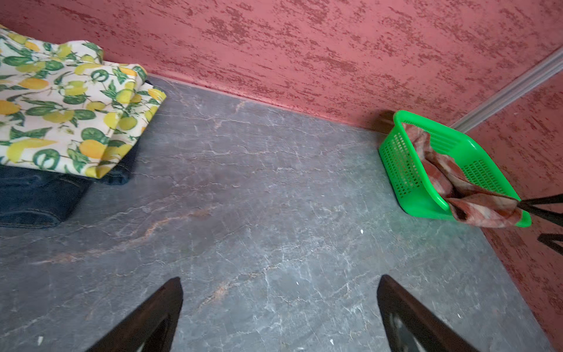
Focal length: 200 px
So how far away from us is the green perforated basket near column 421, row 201 in this picture? In cm, please.
Answer:
Roughly 40.7 centimeters.
the cloth near column 79, row 104 less than 40 centimeters from the end effector fingertips
(Y/N)
Answer:
Y.
Which way must you shift to be aligned with the green perforated basket: left or right?
Answer:
Right.
